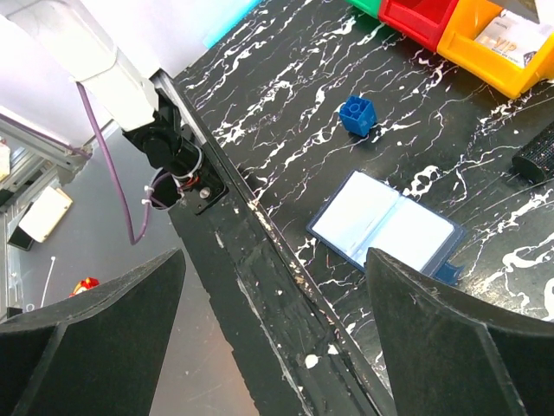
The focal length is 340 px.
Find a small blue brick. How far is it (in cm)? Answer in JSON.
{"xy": [358, 117], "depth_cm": 43.1}
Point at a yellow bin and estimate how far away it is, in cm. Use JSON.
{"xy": [472, 15], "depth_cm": 40.5}
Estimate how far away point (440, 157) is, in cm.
40.8
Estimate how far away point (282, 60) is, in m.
0.602
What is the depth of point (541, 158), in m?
0.327
